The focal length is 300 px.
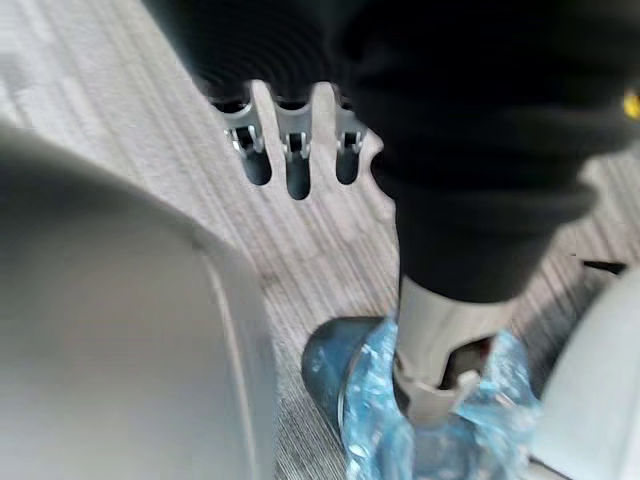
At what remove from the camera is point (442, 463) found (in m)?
0.342

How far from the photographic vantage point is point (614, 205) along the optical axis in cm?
102.7

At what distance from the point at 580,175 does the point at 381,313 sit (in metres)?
0.611

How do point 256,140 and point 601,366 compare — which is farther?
point 601,366

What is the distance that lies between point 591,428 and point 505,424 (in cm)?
23.0

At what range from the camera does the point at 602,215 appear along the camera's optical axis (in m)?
0.989

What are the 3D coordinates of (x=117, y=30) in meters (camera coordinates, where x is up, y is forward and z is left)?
(0.377, 0.527, 0.373)

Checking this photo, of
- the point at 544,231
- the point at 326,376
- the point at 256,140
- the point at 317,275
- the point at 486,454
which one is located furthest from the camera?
the point at 317,275

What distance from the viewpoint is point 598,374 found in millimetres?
508

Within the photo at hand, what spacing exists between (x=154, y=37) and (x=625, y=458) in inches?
39.27

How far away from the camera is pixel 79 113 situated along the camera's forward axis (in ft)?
1.589

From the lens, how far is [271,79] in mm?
73

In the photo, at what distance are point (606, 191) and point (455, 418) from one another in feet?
3.567

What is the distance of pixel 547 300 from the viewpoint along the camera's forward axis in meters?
0.827

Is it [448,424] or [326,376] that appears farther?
[326,376]

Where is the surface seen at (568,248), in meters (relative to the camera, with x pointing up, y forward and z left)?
(-0.005, 0.896, -0.696)

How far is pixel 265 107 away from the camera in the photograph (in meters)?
0.611

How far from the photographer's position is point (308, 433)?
54.4cm

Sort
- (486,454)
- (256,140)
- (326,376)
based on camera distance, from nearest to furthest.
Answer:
1. (256,140)
2. (486,454)
3. (326,376)

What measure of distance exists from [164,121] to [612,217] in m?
1.318

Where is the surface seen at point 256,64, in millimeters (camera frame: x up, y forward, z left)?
(41, 68, 17)

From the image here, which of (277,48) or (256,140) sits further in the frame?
(256,140)

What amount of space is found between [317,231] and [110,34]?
49.5cm
